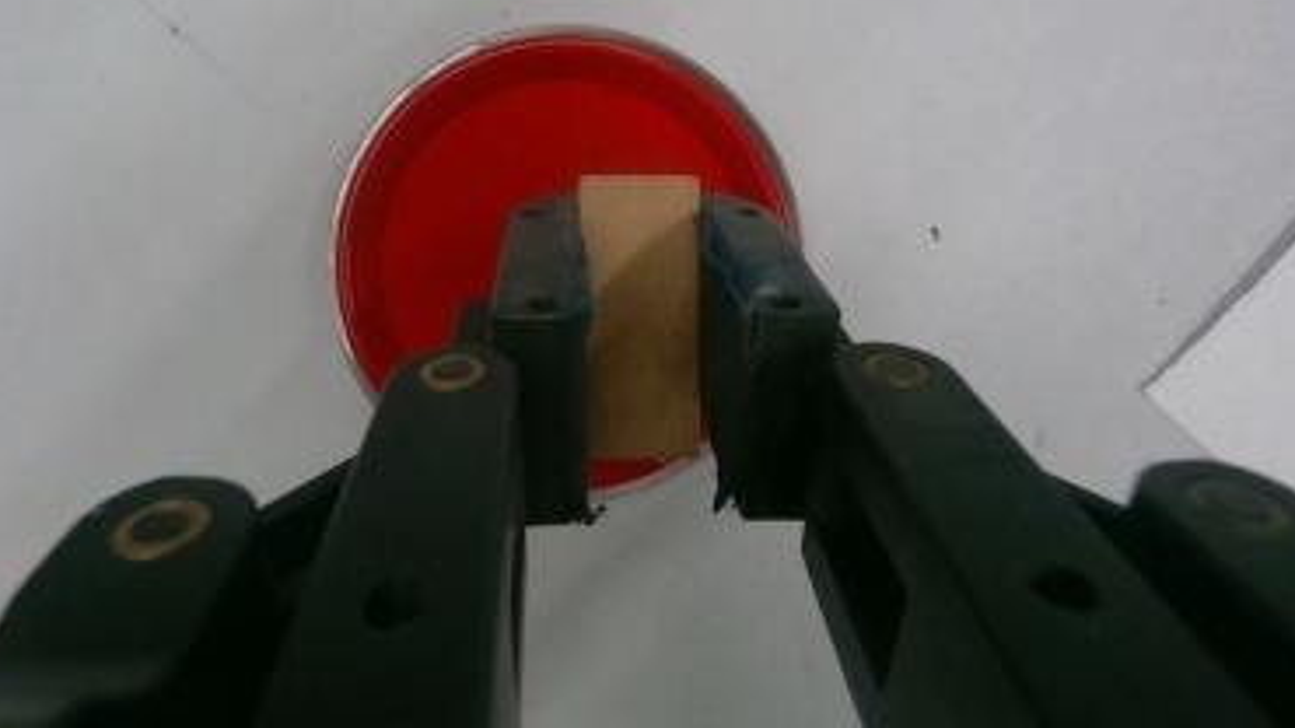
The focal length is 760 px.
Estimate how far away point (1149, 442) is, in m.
0.138
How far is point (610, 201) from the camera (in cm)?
10.2
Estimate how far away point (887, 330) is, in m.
0.140
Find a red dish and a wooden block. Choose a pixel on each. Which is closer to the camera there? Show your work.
Red dish: at (561, 148), depth: about 12.9 cm
Wooden block: at (638, 316), depth: about 10.3 cm
Depths: 10.3 < 12.9
Closer: wooden block
